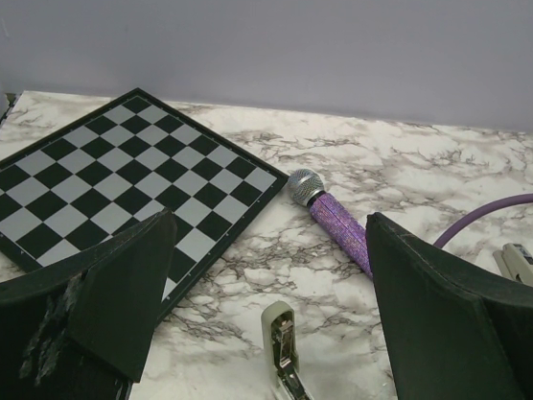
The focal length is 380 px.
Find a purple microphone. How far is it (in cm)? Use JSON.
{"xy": [305, 184], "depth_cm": 53.5}
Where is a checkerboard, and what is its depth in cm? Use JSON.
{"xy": [134, 159], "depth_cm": 54.0}
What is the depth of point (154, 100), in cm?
63.6
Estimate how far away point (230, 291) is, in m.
0.455
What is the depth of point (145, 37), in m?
0.595
